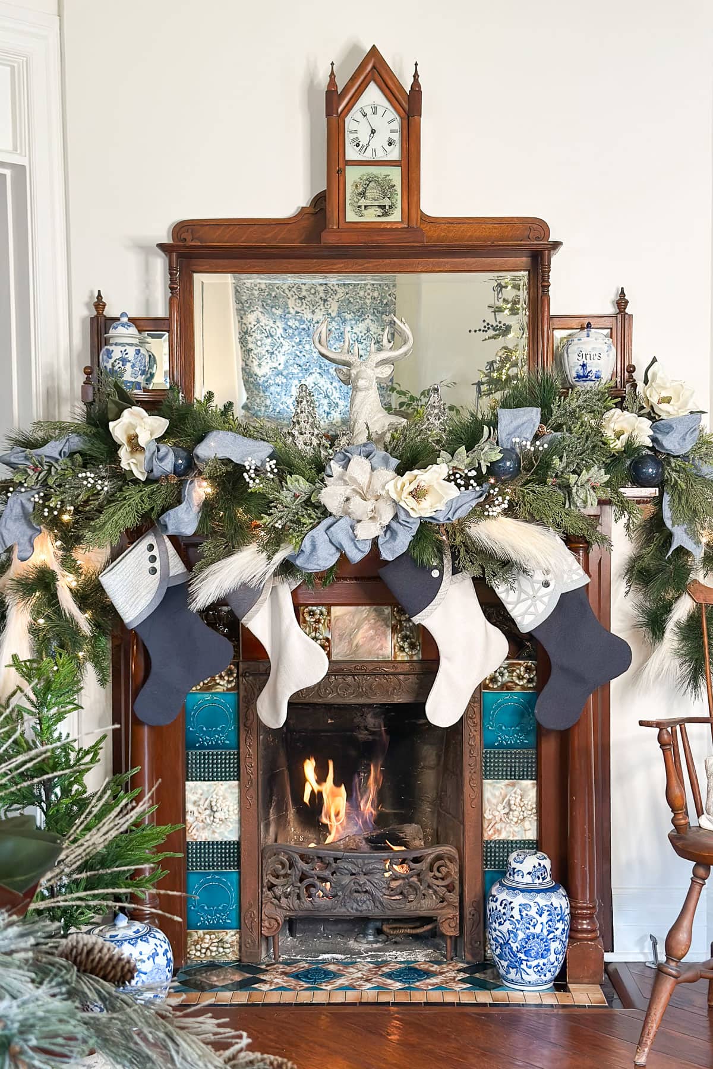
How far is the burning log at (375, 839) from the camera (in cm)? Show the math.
Endpoints: (325, 845), (424, 838)
True span ≈ 28.4 cm
Span in the image = √((424 - 325)² + (845 - 838)²) = 99 px
Focal length ≈ 950 px
Distance from the camera = focal length × true span / span in the image = 950 × 28.4 / 99 = 272.5 cm
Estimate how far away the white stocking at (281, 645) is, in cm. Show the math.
Endpoints: (265, 588), (284, 722)
True span ≈ 34.6 cm
Span in the image = √((284 - 265)² + (722 - 588)²) = 135 px
Distance from the camera = focal length × true span / span in the image = 950 × 34.6 / 135 = 243.5 cm
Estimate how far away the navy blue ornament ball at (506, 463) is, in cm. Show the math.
Endpoints: (503, 448), (503, 482)
True span ≈ 8.1 cm
Span in the image = 482 - 448 = 34 px
Distance from the camera = focal length × true span / span in the image = 950 × 8.1 / 34 = 226.3 cm
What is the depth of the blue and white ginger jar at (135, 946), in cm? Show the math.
Endpoints: (116, 914), (165, 997)
True span ≈ 22.7 cm
Span in the image = √((165 - 116)² + (997 - 914)²) = 96 px
Distance from the camera = focal length × true span / span in the image = 950 × 22.7 / 96 = 224.6 cm
